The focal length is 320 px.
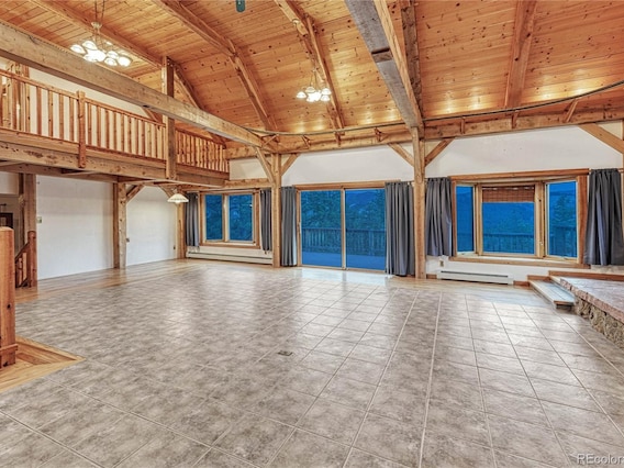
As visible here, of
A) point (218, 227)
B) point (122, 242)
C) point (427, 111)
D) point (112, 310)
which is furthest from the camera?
point (218, 227)

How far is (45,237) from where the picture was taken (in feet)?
22.5

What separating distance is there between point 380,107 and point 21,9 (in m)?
6.97

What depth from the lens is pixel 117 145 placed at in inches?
243

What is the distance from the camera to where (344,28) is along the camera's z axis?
570 centimetres

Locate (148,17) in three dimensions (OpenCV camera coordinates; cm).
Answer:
(-305, -404, 576)

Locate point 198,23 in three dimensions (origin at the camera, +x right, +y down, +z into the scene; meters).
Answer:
(-2.11, -3.88, 5.75)

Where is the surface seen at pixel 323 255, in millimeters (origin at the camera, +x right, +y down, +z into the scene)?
(417, 829, 12303)

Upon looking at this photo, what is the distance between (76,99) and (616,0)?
8.39 metres

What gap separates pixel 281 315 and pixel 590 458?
126 inches

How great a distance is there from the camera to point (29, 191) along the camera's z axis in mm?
6393

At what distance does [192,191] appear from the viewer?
33.2ft

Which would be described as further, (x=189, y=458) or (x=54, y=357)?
(x=54, y=357)

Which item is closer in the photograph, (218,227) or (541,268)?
(541,268)

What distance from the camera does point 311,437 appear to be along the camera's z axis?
6.37 feet

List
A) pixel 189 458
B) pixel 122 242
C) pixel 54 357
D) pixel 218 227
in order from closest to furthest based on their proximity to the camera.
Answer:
pixel 189 458 < pixel 54 357 < pixel 122 242 < pixel 218 227

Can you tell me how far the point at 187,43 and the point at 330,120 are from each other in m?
3.46

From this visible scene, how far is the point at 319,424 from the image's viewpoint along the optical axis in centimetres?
207

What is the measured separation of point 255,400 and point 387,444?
963 millimetres

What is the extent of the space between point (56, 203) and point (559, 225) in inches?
435

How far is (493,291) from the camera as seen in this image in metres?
5.88

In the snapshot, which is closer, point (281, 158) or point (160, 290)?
point (160, 290)

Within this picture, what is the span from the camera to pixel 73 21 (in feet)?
18.1
